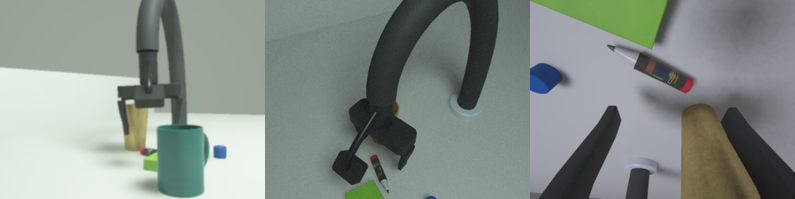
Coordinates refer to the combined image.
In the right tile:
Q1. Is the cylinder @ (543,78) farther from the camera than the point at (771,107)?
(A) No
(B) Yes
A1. A

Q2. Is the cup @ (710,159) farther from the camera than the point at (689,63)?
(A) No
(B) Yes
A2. A

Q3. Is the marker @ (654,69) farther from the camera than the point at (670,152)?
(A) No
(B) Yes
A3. A

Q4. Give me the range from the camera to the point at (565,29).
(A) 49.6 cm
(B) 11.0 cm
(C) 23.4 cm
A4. B

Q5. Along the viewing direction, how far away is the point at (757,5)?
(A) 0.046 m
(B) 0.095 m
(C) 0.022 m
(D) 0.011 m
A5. B

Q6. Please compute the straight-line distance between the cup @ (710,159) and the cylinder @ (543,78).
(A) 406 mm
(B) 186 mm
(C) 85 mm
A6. B

